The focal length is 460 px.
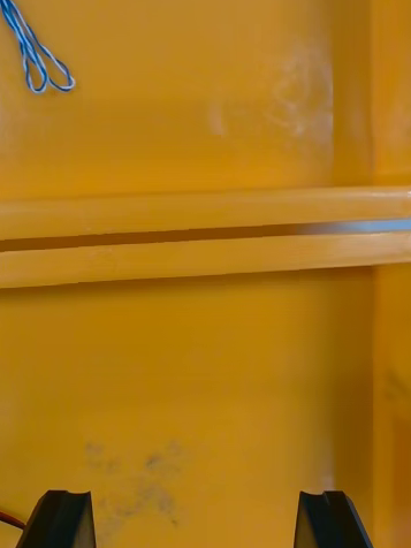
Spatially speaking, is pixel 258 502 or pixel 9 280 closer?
pixel 9 280

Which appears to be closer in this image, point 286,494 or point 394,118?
point 394,118

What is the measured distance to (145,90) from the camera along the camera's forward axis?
0.249m

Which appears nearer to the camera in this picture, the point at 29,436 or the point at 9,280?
the point at 9,280

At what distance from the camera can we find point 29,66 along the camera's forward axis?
240mm

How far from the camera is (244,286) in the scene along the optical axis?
0.265 metres

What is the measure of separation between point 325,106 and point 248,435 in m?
0.198

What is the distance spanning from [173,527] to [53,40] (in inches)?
11.32

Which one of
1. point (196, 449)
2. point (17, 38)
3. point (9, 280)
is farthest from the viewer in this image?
point (196, 449)

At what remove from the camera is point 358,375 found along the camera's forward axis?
0.912 feet

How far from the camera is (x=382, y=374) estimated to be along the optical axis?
0.275 m

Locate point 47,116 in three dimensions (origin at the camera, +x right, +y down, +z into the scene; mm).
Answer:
(-85, -85, 244)

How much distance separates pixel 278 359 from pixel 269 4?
0.202 meters

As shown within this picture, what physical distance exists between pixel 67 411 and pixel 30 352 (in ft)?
0.132

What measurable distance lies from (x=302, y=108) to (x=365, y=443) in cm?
20.6

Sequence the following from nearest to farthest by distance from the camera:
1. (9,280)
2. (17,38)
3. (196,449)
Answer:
(9,280), (17,38), (196,449)

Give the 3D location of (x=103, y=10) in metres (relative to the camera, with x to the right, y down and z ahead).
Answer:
(-0.055, -0.141, 0.243)

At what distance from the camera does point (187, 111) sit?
9.96 inches

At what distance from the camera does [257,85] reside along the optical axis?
25.6 cm

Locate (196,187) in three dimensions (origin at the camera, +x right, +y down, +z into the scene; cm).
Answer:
(-0.5, -4.9, 25.7)

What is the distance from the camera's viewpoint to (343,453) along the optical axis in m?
0.281

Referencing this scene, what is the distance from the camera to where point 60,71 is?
0.795 feet

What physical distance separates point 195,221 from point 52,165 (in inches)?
4.05
